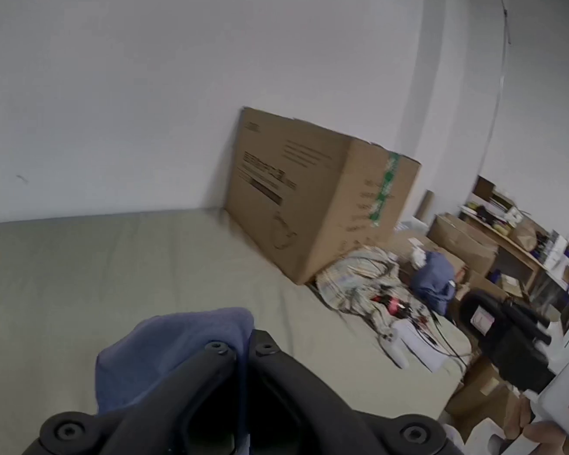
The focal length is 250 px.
How far is the surface at <438, 193> located from the surface at <263, 84>? A rough figure will do.
Answer: 2221 mm
How far is the surface at <303, 213> located from the surface at <394, 147>? A rough figure will do.
Answer: 1618 mm
How far is the surface at <204, 277> located from the surface at <414, 213>? A rough figure will do.
Answer: 2514 mm
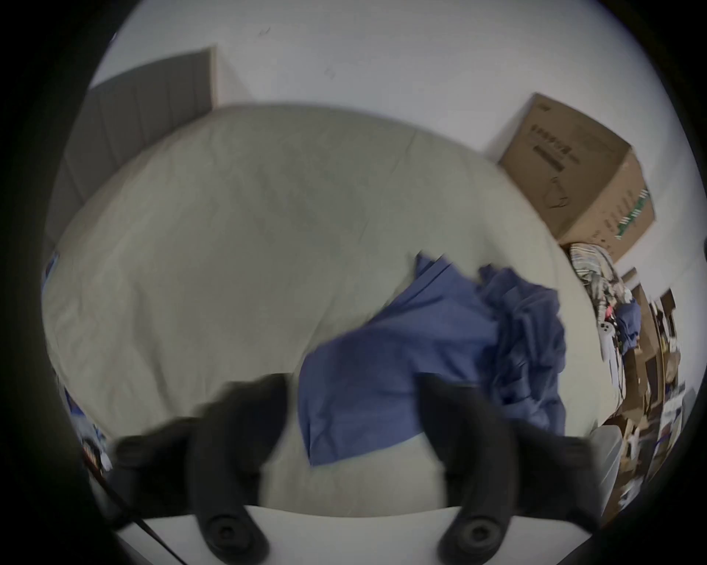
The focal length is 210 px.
How far is the surface at <463, 181> located from the surface at <264, 290>? A rough figure will do.
Answer: 536 mm
How far is the surface at <395, 246> located from the surface at <397, 118>? A rough figure will do.
Answer: 846 mm
How far is the surface at <340, 272> located from the surface at <253, 284>? A rough figure will do.
Answer: 94 mm
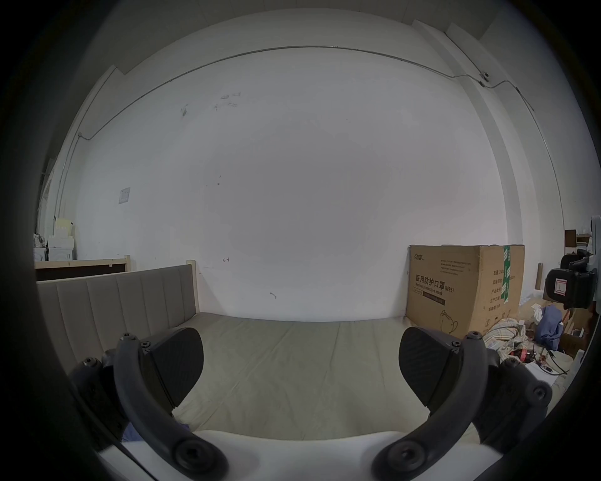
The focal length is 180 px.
How far is the surface at <172, 217> located from the surface at <235, 309>? A rough figure will do.
Answer: 875 mm
How far is the surface at <333, 176> located from the surface at <301, 301>? A rough figure will do.
Answer: 849 mm
How far is the surface at <418, 142> located from the surface at <412, 263>? A rough figure will do.
Answer: 967 mm
